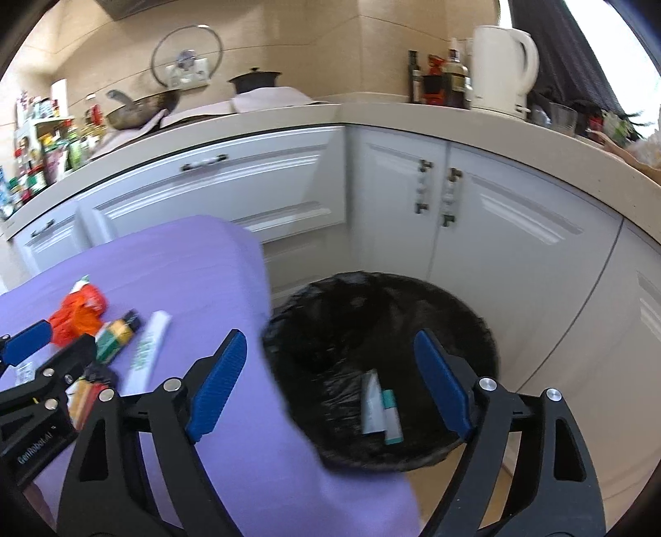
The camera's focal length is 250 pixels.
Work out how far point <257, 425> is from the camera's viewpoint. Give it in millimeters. 130mm
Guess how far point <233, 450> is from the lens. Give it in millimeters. 114mm
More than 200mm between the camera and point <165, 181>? yes
